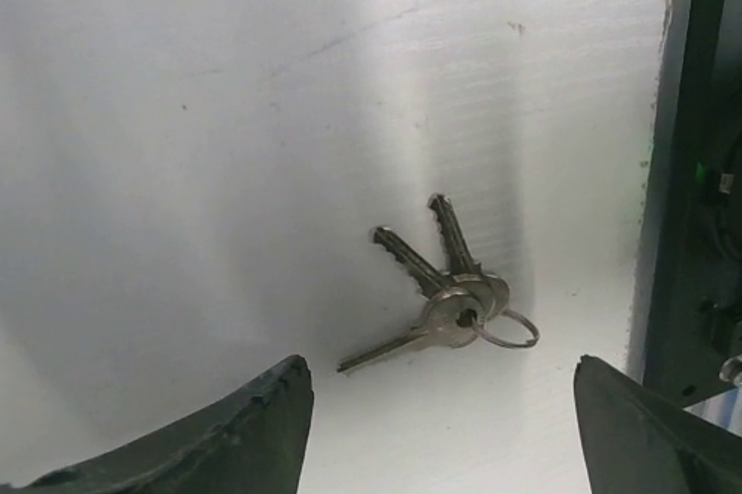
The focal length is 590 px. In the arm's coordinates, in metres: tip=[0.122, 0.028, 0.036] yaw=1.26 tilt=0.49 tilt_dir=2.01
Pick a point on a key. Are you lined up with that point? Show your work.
Key: at (437, 326)
Going straight down, the gripper lands at: (422, 334)
Error right in the picture ≈ 0.005 m
Error up in the picture ≈ 0.002 m
Picture right, in the arm's axes = (cos(yaw), sin(yaw)) = (cos(1.26), sin(1.26)) = (0.306, 0.952)
Picture up, in the arm's axes = (-sin(yaw), cos(yaw)) = (-0.952, 0.306)
Move = error right × picture right + error up × picture up = 0.005 × (0.306, 0.952) + 0.002 × (-0.952, 0.306) = (0.000, 0.005) m
Goal = tip + move = (0.122, 0.028) + (0.000, 0.005) = (0.122, 0.033) m
Distance to move = √(0.000² + 0.005²) = 0.005 m
Lined up (within 0.02 m)? 0.005 < 0.02, so yes
